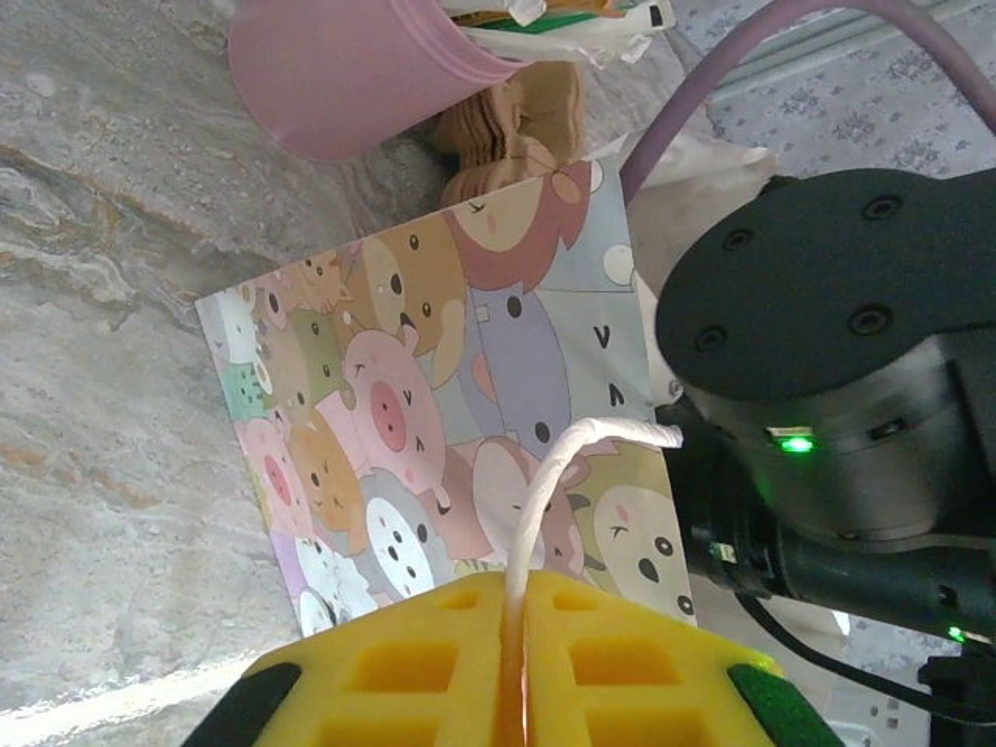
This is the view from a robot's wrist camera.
<question>Which way does the pink holder near (336, 77) travel if it's shoved outward, away from the photo's middle, left or right?</question>
<answer>left</answer>
<question>In which direction, right or left, would the pink holder near (336, 77) travel across the frame if it were brought toward the middle?</question>
<answer>right</answer>
